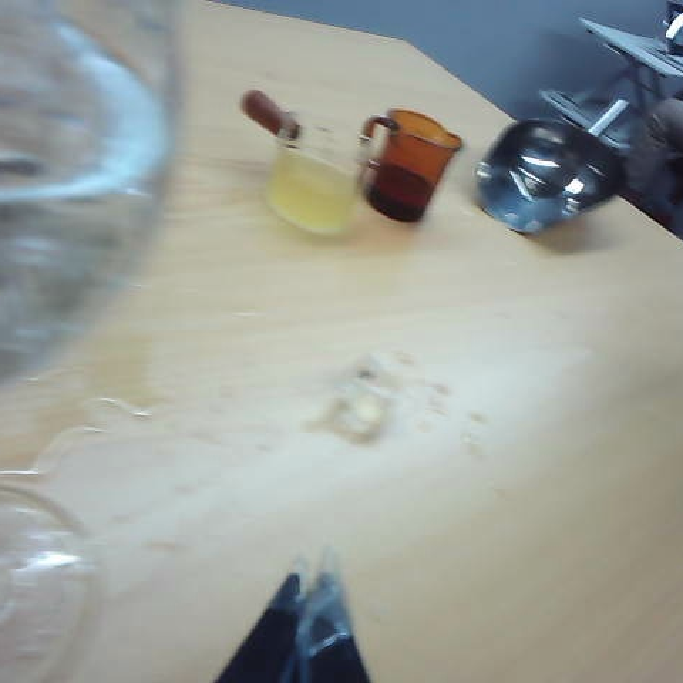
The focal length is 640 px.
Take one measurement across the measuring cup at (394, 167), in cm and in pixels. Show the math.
Real size ~ 7.9 cm
Endpoints: (373, 206), (423, 116)
Size in the image = sqrt((423 - 373)**2 + (206 - 116)**2) = 103 px
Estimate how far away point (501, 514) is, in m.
0.290
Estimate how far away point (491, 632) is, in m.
0.242
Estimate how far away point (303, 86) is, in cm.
62.8
